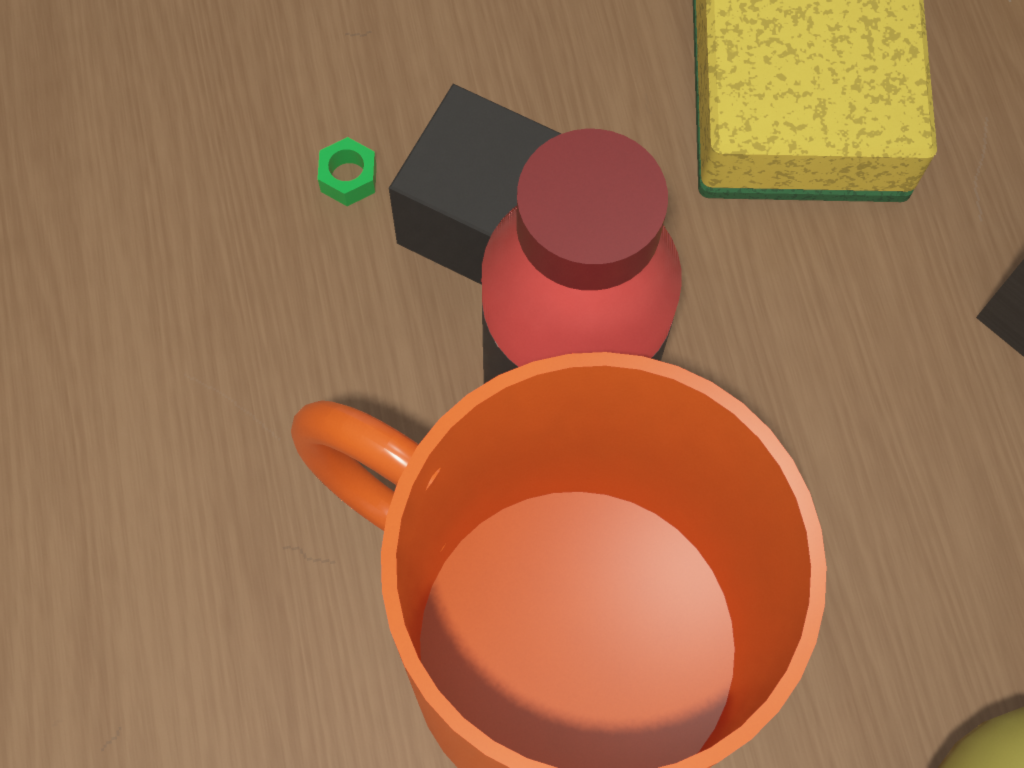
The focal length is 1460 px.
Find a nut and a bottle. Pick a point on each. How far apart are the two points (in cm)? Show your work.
Nut: at (345, 156), depth ≈ 42.8 cm
Bottle: at (581, 256), depth ≈ 28.4 cm
Offset across the image ≈ 7.5 cm
Depth offset = 42.8 - 28.4 = 14.4 cm
Total distance = √(offset across the image² + depth offset²) = √(7.5² + 14.4²) = 16.2 cm
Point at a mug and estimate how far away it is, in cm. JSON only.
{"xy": [587, 563], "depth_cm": 38.8}
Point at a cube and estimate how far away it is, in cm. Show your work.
Position in the image: (462, 179)
Edge pixels: (424, 256), (502, 107)
Span in the image = √((502 - 424)² + (256 - 107)²) = 168 px
True span ≈ 4.9 cm
Depth = focal length × true span / span in the image = 1460 × 4.9 / 168 = 42.6 cm
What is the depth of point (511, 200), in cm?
38.8
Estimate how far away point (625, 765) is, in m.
0.370
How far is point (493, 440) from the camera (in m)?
0.329
